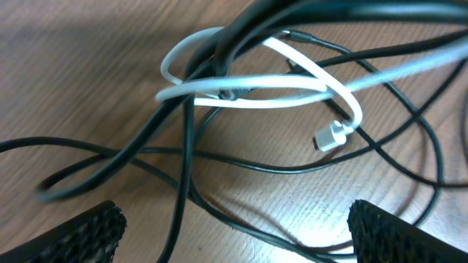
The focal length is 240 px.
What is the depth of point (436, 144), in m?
0.20
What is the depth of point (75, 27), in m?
0.21
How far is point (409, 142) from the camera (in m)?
0.20
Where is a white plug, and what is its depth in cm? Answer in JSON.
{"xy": [330, 136], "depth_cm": 19.2}
